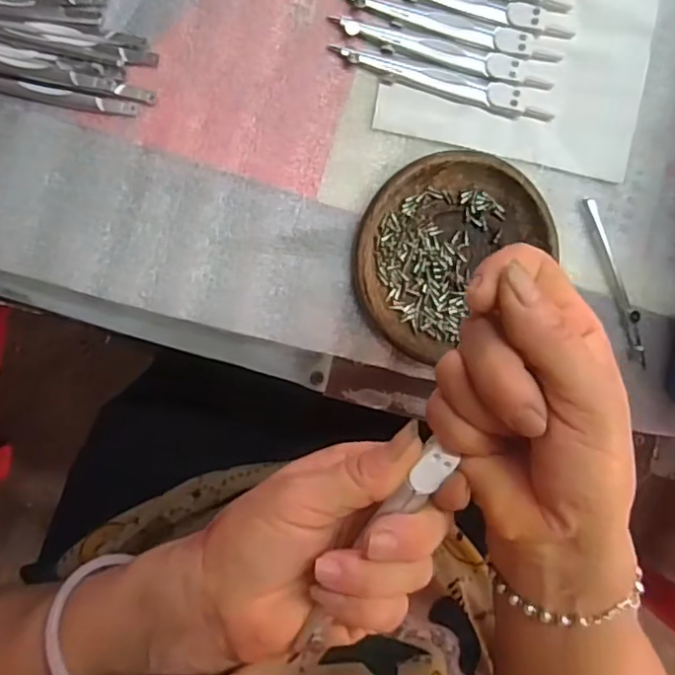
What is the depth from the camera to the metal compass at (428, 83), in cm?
33.8
